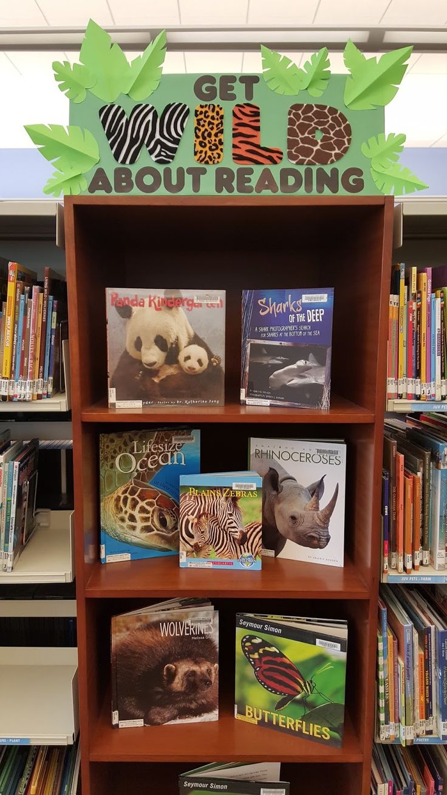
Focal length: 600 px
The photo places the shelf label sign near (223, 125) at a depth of 1.19 metres.
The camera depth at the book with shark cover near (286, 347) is 1.27 metres.
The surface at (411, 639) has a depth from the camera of 1.30 metres.
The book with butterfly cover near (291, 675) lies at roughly 1.30 metres from the camera.
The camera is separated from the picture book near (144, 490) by 1.35 metres.
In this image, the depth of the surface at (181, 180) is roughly 1.18 metres.
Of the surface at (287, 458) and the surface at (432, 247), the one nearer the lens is the surface at (287, 458).
